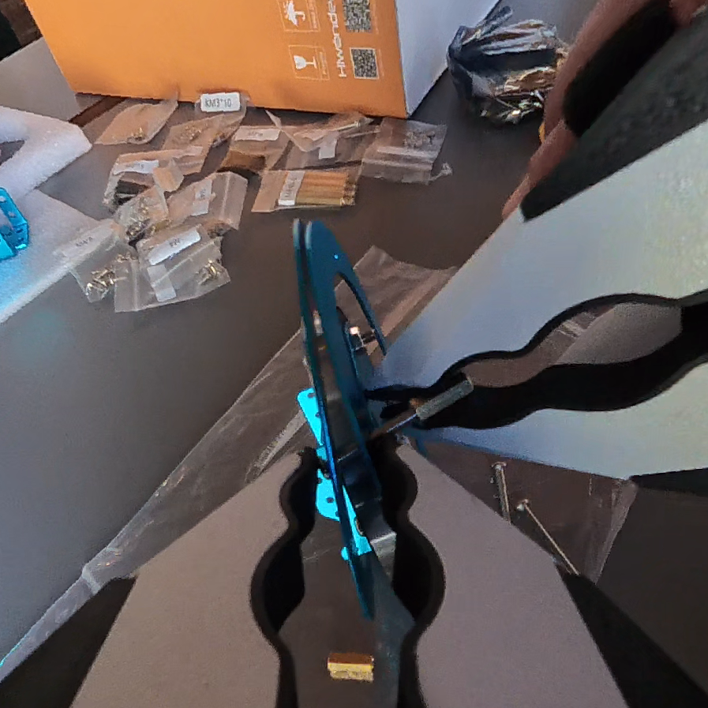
Taking depth into account, what's the distance between point x=390, y=248 and point x=491, y=203? In inches, please.

about 2.4 inches

Q: distance between point x=442, y=318 and point x=564, y=37? In inches, please.

about 16.0 inches

How far away from the viewer does point x=491, y=203 sit? In inches, please.

about 14.5 inches

Checking: how far is point x=510, y=253 from my camera right now? In inches, please.

about 5.0 inches

How much distance lies between point x=535, y=572 and point x=510, y=253, point to point? In inches, please.

about 2.5 inches

